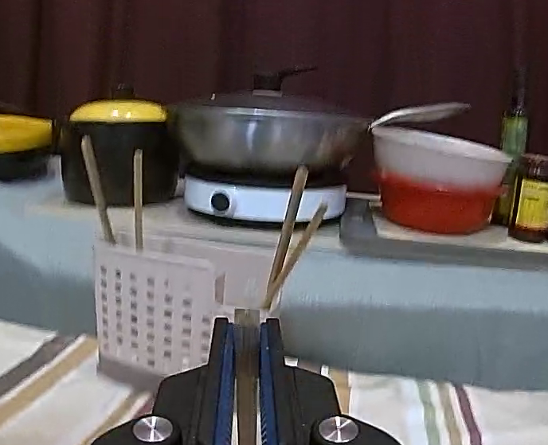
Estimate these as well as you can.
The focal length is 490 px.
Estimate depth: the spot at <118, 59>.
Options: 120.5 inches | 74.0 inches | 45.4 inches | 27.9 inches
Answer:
45.4 inches
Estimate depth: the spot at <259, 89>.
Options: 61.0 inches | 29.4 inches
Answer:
29.4 inches
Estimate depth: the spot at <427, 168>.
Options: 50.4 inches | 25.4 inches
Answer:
25.4 inches
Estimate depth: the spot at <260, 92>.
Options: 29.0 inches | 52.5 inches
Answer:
29.0 inches
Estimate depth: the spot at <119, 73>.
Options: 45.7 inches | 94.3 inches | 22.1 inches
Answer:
45.7 inches
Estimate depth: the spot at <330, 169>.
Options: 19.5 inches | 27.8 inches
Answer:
27.8 inches
